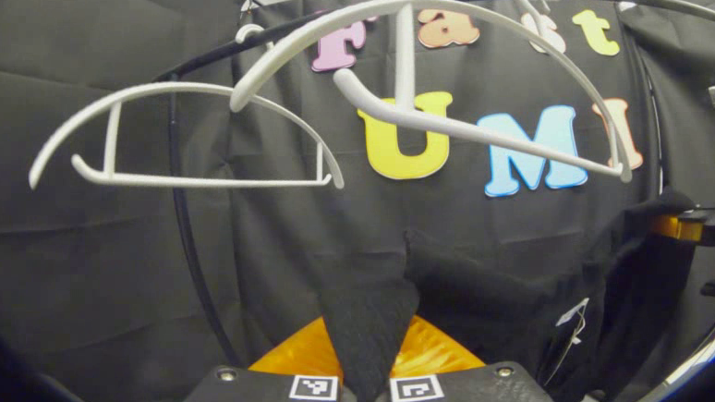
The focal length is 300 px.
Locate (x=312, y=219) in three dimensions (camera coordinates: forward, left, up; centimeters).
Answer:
(99.1, 15.1, -7.3)

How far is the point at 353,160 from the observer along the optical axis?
37.88 inches

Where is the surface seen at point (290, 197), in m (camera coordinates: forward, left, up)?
(1.009, 0.232, 0.010)

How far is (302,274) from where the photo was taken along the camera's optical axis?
0.997 metres

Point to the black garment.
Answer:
(366, 315)

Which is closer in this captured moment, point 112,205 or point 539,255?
point 112,205

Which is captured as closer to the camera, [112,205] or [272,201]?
[112,205]

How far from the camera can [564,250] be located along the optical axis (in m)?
0.750

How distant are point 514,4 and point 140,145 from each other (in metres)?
1.446

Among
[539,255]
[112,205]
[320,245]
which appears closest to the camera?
[112,205]

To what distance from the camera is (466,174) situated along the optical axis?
34.33 inches

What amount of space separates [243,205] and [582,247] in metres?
1.179

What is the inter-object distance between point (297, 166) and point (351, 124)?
25.3cm

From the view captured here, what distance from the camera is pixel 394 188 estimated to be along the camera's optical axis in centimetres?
92.8

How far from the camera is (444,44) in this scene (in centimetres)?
89.3

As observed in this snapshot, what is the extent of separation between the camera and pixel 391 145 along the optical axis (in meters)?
0.932

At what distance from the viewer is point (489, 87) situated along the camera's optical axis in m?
0.857

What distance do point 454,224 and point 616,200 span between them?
577mm
